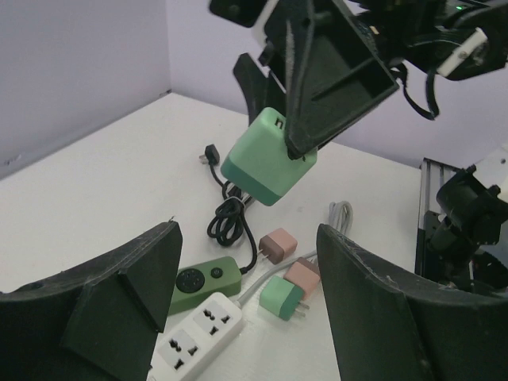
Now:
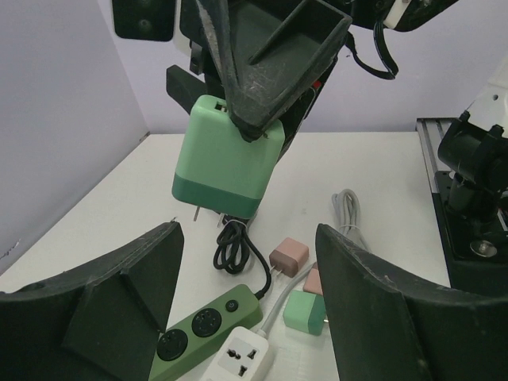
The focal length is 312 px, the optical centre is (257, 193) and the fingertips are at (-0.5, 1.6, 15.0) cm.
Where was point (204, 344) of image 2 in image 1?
[184, 298]
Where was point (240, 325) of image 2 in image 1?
[220, 291]
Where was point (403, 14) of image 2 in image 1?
[456, 67]
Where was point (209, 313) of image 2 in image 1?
[195, 274]
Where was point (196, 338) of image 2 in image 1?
[178, 291]
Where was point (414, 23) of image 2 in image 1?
[462, 76]
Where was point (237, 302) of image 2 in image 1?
[222, 271]
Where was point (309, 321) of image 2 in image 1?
[282, 306]
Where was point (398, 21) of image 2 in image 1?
[450, 71]
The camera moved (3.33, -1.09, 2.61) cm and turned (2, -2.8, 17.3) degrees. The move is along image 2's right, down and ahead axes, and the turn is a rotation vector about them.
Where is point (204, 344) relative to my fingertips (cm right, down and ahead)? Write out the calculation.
Match in image 1: (184, 298)
Lens distortion: small
Corrected for the turn = (184, 298) rotated by (-2, 2.8, -17.3) degrees = (235, 324)
Shift in x = 235 - 204 = 31 px
Pixels from centre = 235 - 257 = -22 px
Depth = (focal length × move right - pixels from centre × move ahead) / shift = (312 × 3.33 - (-22) × 2.61) / 31 = (1038.96 - (-57.42)) / 31 = 1096.38 / 31 = 35.4 cm
Right of the camera = (x - centre x) × depth / focal length = (204 - 257) × 35.4 / 312 = -6.0 cm
Down from the camera = (y - centre y) × depth / focal length = (344 - 193) × 35.4 / 312 = 17.1 cm
Offset = (right, down, depth) - fingertips = (-6.0, 17.1, 35.4) - (-0.5, 1.6, 15.0) = (-5.5, 15.5, 20.4) cm
Between the fingers? no
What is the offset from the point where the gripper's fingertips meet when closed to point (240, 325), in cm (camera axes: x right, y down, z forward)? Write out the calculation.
Match in image 1: (220, 291)
Lens distortion: small
Corrected for the turn = (220, 291) rotated by (-2, 2.8, -17.3) degrees = (268, 307)
Shift in x = 268 - 240 = 28 px
Pixels from centre = 268 - 257 = 11 px
Depth = (focal length × move right - pixels from centre × move ahead) / shift = (312 × 3.33 - 11 × 2.61) / 28 = (1038.96 - 28.71) / 28 = 1010.25 / 28 = 36.1 cm
Right of the camera = (x - centre x) × depth / focal length = (240 - 257) × 36.1 / 312 = -2.0 cm
Down from the camera = (y - centre y) × depth / focal length = (325 - 193) × 36.1 / 312 = 15.3 cm
Offset = (right, down, depth) - fingertips = (-2.0, 15.3, 36.1) - (-0.5, 1.6, 15.0) = (-1.5, 13.7, 21.1) cm
Between the fingers? no
